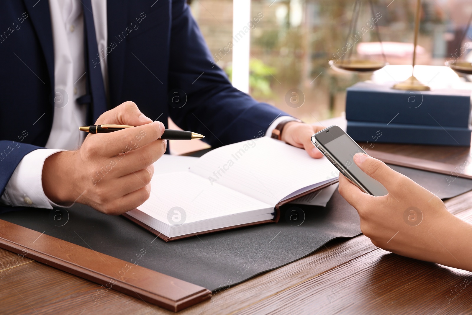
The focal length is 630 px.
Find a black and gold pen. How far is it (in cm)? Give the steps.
Position in the image: (164, 136)
Opposite edges: (79, 127), (204, 136)
Span in pixels = sqrt((204 - 79)^2 + (136 - 127)^2) = 125 px
Actual span: about 13.6 cm
Distance = focal length * actual span / span in pixels = 630 * 13.6 / 125 = 68.5 cm
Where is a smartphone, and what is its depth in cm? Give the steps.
Position in the image: (344, 158)
Opposite edges: (322, 130), (379, 195)
Span in pixels = sqrt((379 - 322)^2 + (195 - 130)^2) = 86 px
Actual span: about 9.5 cm
Distance = focal length * actual span / span in pixels = 630 * 9.5 / 86 = 69.6 cm
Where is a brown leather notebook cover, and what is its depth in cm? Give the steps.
Position in the image: (216, 230)
Opposite edges: (127, 218), (337, 181)
Span in pixels = sqrt((337 - 127)^2 + (218 - 181)^2) = 213 px
Actual span: about 22.8 cm
Distance = focal length * actual span / span in pixels = 630 * 22.8 / 213 = 67.4 cm
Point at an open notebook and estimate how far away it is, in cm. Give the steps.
Position in the image: (232, 188)
Opposite edges: (126, 216), (328, 161)
Span in pixels = sqrt((328 - 126)^2 + (216 - 161)^2) = 209 px
Actual span: about 24.5 cm
Distance = focal length * actual span / span in pixels = 630 * 24.5 / 209 = 73.9 cm
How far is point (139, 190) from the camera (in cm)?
67.5
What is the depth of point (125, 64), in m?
1.032
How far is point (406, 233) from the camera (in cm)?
61.0
